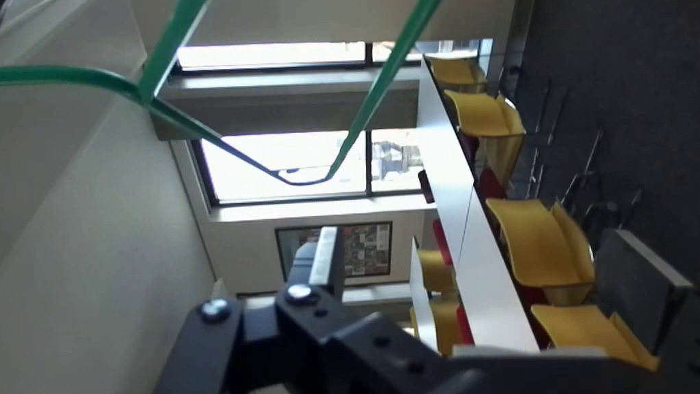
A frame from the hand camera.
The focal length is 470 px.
point 452,76 z-depth (cm): 282
point 114,390 distance from point 562,39 (cm): 313
point 562,39 distance from viewpoint (cm): 267
depth of point 428,237 (cm): 457
distant one of point 41,354, point 114,390: point 114,390
measured depth of point 158,151 (cm): 349
